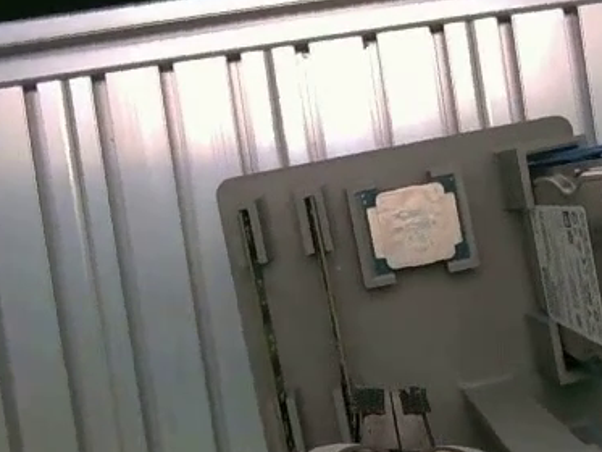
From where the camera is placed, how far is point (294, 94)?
1.211 feet

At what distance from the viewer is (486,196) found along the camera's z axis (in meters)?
0.36

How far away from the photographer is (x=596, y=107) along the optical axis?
0.36 metres

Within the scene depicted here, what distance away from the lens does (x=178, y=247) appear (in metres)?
0.37

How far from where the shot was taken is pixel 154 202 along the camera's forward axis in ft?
1.23

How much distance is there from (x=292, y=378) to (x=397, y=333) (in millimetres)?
65

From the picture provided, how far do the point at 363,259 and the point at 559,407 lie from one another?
0.14m

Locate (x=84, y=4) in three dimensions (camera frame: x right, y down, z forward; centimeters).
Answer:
(-39.9, -41.1, 118.3)

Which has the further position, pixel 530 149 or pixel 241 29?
pixel 241 29

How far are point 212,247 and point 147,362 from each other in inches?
3.03

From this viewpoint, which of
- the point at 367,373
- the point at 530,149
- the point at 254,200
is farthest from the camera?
the point at 367,373

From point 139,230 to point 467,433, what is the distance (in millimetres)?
222

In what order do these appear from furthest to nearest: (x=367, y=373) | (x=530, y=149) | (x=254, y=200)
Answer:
(x=367, y=373) → (x=254, y=200) → (x=530, y=149)

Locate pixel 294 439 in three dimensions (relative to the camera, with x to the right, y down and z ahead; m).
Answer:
(-0.003, 0.117, 0.350)

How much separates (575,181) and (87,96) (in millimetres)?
271

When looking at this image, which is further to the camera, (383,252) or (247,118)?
(247,118)

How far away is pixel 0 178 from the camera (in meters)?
0.38

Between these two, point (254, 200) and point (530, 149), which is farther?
point (254, 200)

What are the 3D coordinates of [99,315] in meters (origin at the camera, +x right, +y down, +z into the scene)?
(-0.117, 0.052, 0.378)

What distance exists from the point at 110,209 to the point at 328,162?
5.10 inches

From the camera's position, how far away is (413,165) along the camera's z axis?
35.9 cm

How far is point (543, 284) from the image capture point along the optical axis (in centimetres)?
33.6

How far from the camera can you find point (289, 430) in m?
0.35
